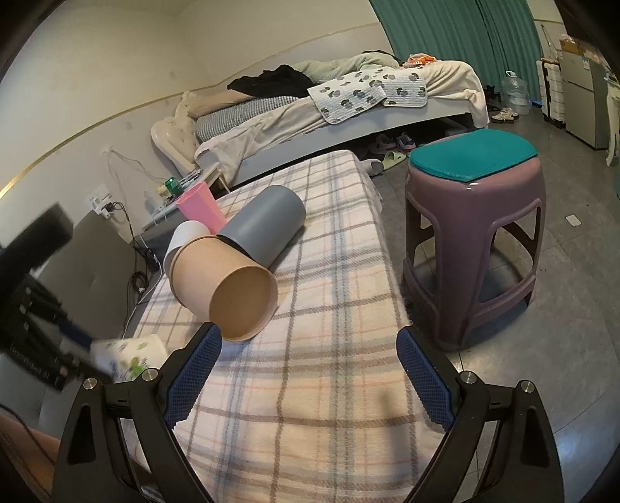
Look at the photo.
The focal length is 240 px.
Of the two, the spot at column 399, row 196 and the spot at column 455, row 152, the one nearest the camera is the spot at column 455, row 152.
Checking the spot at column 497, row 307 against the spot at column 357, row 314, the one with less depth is the spot at column 357, row 314.
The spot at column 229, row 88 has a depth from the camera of 54.7 inches.
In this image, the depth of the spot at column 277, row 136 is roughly 51.0 inches.
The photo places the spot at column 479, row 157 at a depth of 13.5 inches.
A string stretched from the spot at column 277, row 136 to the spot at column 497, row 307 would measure 54.0 inches.
